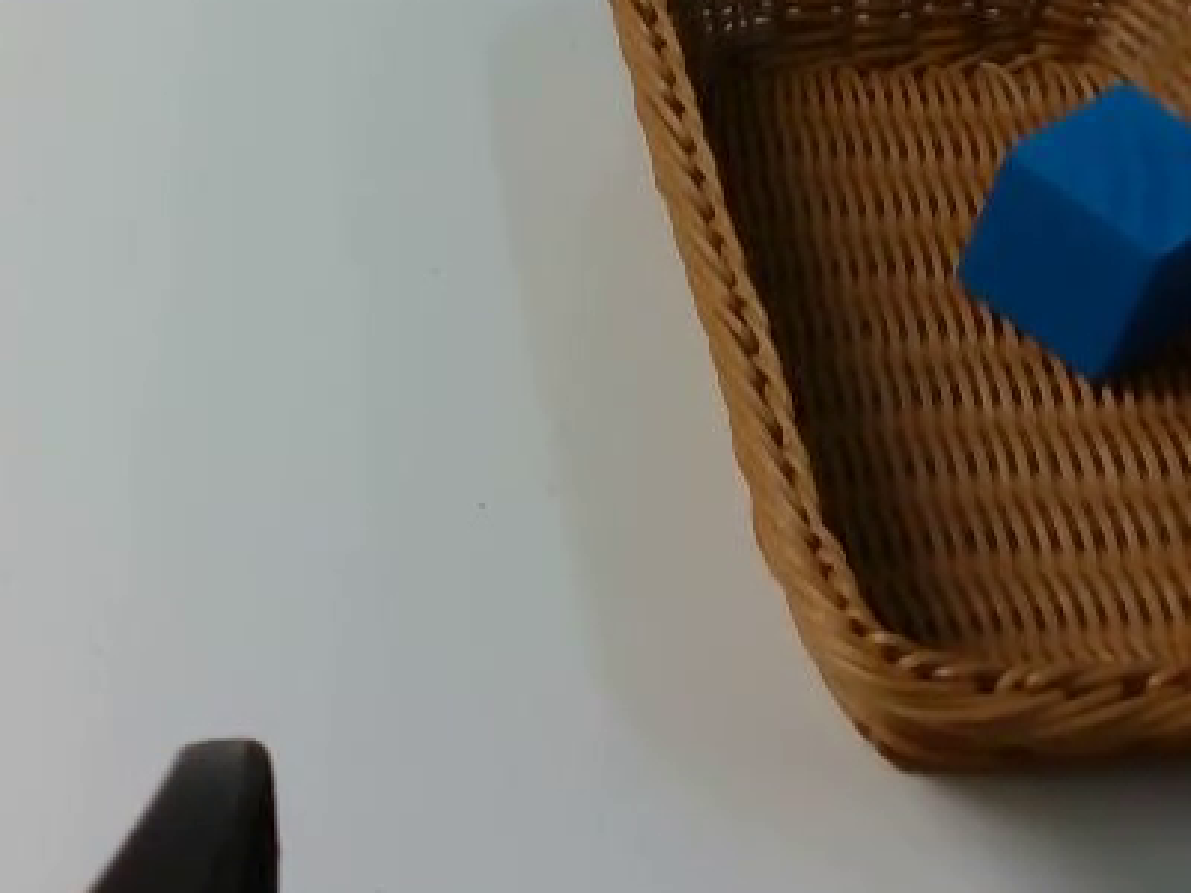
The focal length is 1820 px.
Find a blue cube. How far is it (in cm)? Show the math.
Position in the image: (1109, 236)
Edges: (1034, 337), (1184, 122)
Size in pixels = sqrt((1184 - 1034)**2 + (337 - 122)**2) = 262 px
True size ~ 6.9 cm
Distance = focal length * true size / size in pixels = 1820 * 6.9 / 262 = 47.9 cm
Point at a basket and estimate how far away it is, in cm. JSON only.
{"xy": [1028, 564], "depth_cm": 46.8}
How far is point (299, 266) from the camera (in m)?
0.544
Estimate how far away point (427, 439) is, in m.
0.502
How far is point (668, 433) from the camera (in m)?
0.506
